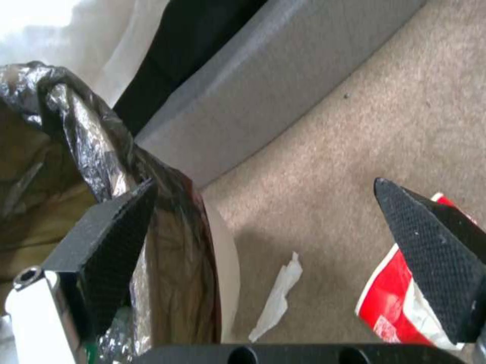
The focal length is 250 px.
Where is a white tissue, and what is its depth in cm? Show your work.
Position in the image: (278, 293)
Opposite edges: (269, 294), (287, 303)
Size in the image = √((287 - 269)² + (303 - 294)²) = 20 px
Real size ≈ 3.6 cm
Depth = focal length · real size / size in the image = 250 · 3.6 / 20 = 45.0 cm
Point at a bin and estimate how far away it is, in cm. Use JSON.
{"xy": [91, 131], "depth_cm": 13.2}
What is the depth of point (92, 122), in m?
0.133
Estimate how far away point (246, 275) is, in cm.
48.8
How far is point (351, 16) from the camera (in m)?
0.362
